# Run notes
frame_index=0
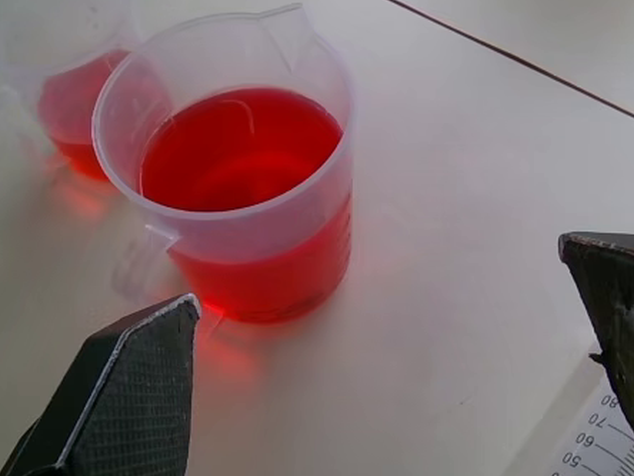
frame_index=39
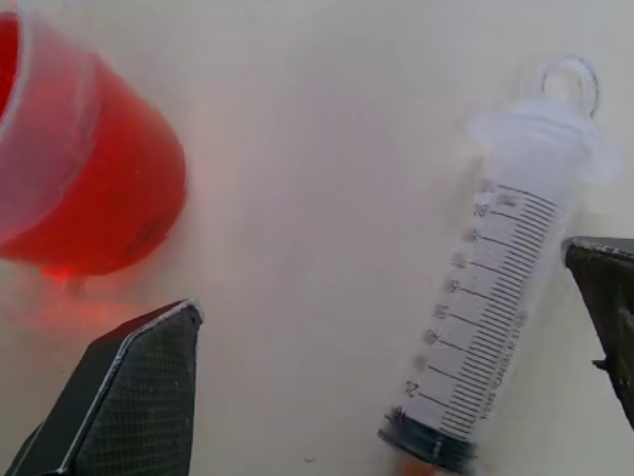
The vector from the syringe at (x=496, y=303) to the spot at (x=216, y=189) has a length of 12.2 cm.
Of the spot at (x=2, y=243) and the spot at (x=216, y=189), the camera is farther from the spot at (x=216, y=189).
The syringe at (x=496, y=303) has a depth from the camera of 17.7 cm.
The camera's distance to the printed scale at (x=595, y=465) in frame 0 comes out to 21.8 cm.
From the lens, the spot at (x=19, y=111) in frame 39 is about 15.6 cm away.
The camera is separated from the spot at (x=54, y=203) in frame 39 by 18.2 cm.
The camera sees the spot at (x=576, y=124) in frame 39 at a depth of 19.9 cm.
